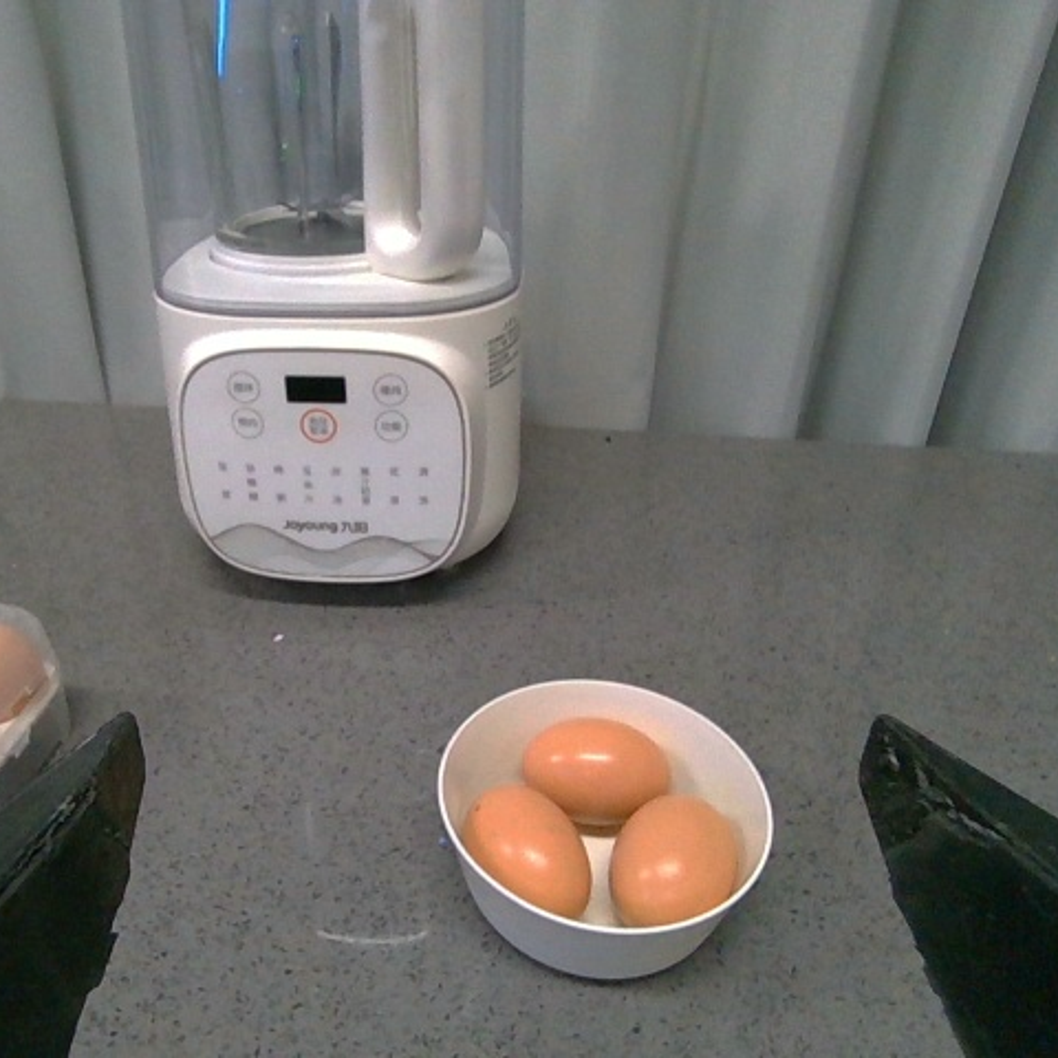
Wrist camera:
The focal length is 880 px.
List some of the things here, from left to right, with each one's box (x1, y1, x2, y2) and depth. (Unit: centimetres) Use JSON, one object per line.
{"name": "white blender", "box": [132, 0, 522, 582], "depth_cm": 42.7}
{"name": "white bowl", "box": [439, 679, 774, 981], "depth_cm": 35.0}
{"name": "brown egg", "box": [461, 785, 591, 919], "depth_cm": 30.6}
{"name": "brown egg", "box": [522, 719, 670, 827], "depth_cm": 33.7}
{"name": "brown egg", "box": [611, 794, 738, 926], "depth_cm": 29.9}

